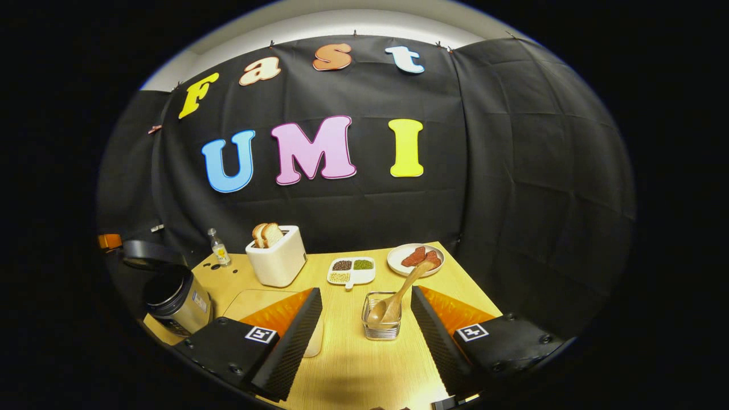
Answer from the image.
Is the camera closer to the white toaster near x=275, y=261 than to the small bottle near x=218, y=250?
Yes.
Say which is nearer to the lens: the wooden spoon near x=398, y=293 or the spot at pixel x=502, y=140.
wooden spoon near x=398, y=293
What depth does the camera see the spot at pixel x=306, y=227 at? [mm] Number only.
781
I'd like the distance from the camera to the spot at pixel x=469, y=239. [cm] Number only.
90.3
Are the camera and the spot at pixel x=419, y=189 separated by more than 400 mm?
Yes.
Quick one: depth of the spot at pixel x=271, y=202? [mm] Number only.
721
